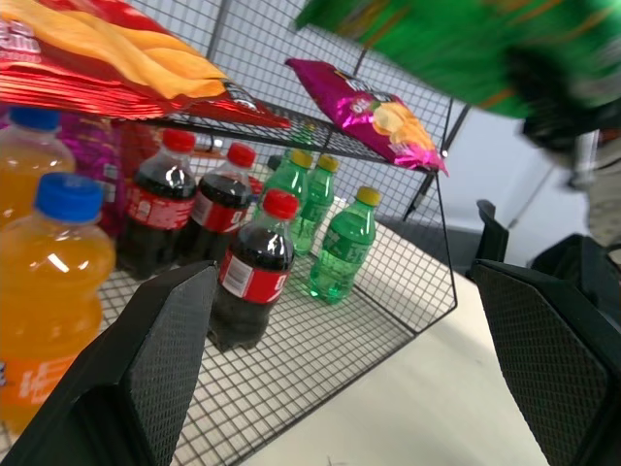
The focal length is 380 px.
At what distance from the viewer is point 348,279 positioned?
486mm

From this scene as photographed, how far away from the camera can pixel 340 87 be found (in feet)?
1.367

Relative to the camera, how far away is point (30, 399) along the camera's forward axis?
219 millimetres

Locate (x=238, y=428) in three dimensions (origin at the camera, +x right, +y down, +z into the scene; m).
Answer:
(-0.056, 0.148, 0.290)

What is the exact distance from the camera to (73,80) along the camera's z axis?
0.127 metres

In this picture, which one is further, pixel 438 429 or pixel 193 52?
pixel 438 429

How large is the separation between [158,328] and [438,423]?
393 mm

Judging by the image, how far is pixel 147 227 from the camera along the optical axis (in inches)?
14.00

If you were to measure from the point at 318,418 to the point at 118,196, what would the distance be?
30.3 cm

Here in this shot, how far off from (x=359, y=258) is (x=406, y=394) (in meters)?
0.163

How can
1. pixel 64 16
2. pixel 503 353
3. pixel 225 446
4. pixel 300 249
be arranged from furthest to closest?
pixel 300 249, pixel 225 446, pixel 64 16, pixel 503 353

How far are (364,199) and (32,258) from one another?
0.339 m

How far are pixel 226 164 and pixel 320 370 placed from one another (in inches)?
9.13

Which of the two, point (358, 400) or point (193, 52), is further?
point (358, 400)

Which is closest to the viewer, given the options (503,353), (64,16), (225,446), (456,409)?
(503,353)

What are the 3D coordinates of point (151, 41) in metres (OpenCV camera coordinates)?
(-0.075, -0.092, 0.178)

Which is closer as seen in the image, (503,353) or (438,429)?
(503,353)

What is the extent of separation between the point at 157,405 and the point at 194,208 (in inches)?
13.61

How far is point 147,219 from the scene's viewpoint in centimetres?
35.2

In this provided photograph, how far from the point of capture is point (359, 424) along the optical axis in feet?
1.116

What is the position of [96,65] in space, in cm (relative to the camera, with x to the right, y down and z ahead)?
(-7.8, -6.2, 13.6)

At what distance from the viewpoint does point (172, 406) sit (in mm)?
71

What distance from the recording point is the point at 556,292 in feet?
0.242
